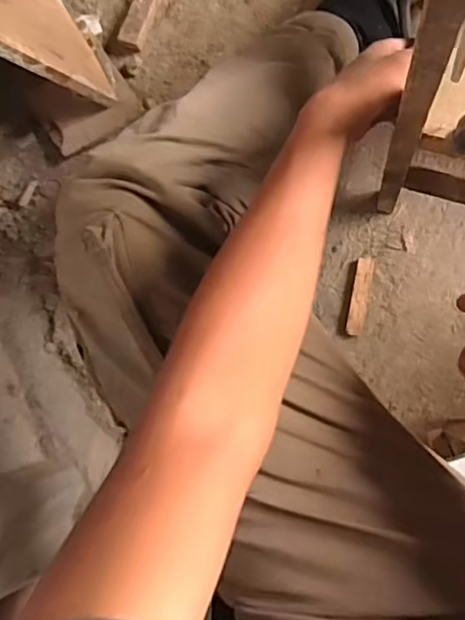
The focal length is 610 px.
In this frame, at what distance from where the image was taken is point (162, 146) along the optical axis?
516mm

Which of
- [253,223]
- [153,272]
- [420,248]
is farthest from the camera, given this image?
[420,248]

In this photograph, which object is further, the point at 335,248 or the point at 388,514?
the point at 335,248

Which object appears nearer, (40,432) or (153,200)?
(153,200)

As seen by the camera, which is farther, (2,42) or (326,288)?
(326,288)

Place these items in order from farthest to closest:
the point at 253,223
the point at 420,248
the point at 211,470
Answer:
1. the point at 420,248
2. the point at 253,223
3. the point at 211,470

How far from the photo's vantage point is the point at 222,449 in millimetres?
332

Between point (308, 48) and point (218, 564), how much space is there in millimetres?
526

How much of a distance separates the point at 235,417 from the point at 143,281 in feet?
0.513

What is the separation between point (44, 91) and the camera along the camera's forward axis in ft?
2.727

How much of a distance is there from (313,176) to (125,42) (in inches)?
20.71

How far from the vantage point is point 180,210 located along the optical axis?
47.9 cm

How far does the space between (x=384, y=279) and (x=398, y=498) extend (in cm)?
38.9

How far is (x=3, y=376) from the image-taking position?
0.800 metres

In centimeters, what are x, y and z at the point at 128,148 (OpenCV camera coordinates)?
(-8.4, -13.4, 50.5)

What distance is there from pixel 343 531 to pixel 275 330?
0.503 feet

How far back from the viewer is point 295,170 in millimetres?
410

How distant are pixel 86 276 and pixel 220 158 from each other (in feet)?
0.522

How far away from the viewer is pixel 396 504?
431mm

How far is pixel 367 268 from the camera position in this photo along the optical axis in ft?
2.547

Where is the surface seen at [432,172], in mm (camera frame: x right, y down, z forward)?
(204, -140, 593)

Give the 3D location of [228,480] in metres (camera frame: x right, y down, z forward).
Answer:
(0.000, 0.080, 0.327)

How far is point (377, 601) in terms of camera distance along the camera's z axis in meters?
0.427
